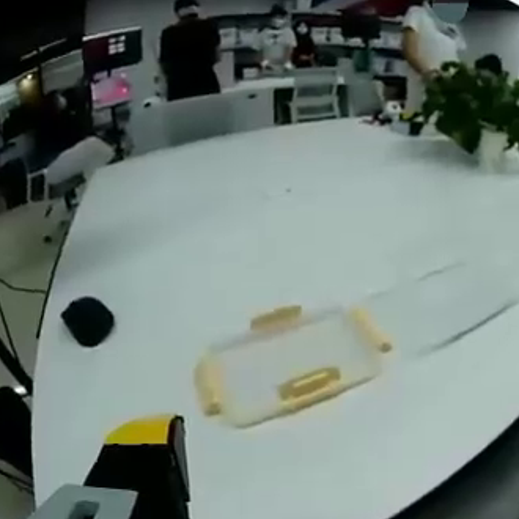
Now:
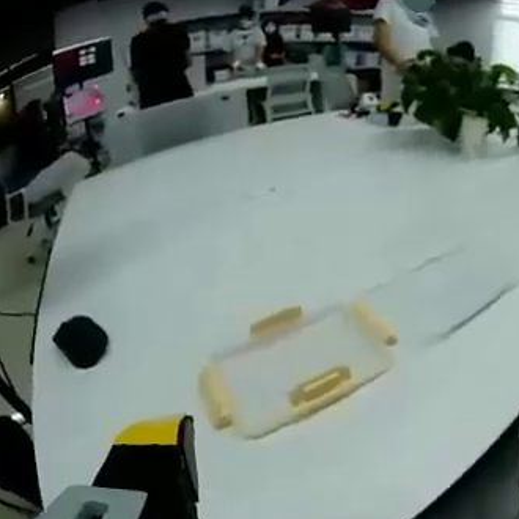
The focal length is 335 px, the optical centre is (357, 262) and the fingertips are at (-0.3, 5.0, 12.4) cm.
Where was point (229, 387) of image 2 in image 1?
[223, 378]
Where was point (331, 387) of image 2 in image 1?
[319, 386]
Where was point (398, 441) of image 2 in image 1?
[381, 444]
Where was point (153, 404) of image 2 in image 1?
[150, 390]
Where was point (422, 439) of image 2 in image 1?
[406, 444]
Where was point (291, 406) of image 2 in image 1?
[280, 400]
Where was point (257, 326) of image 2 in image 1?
[257, 321]
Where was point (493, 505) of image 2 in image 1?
[475, 515]
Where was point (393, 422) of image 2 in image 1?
[378, 425]
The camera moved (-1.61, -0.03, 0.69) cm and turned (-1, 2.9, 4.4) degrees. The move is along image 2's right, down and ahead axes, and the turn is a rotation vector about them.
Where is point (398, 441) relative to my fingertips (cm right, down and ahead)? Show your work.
Same point in image 1: (381, 444)
Lens distortion: significant, but it mostly cancels in the depth
With the camera's turn undone = (381, 444) rotated by (1, -2.9, -4.4) degrees = (377, 434)
Shift in x = 377 - 398 = -21 px
Pixels from centre = 377 - 357 = 20 px
Depth = (focal length × move right - pixels from centre × move ahead) / shift = (335 × (-1.61) - 20 × 0.69) / (-21) = (-539.35 - 13.8) / (-21) = -553.15 / (-21) = 26.3 cm
Right of the camera ≈ 3.6 cm
Down from the camera ≈ 15.7 cm
Offset = (right, down, depth) - fingertips = (3.6, 15.7, 26.3) - (-0.3, 5.0, 12.4) = (3.9, 10.7, 13.9) cm
Between the fingers? no
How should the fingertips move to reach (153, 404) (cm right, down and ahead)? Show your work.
Same point in image 1: (150, 390)
Lens distortion: too large to triangulate
Depth by eye ≈ 27.0 cm
Right of the camera ≈ -20.7 cm
Down from the camera ≈ 14.5 cm
Offset = (right, down, depth) - fingertips = (-20.7, 14.5, 27.0) - (-0.3, 5.0, 12.4) = (-20.4, 9.5, 14.6) cm
Between the fingers? no
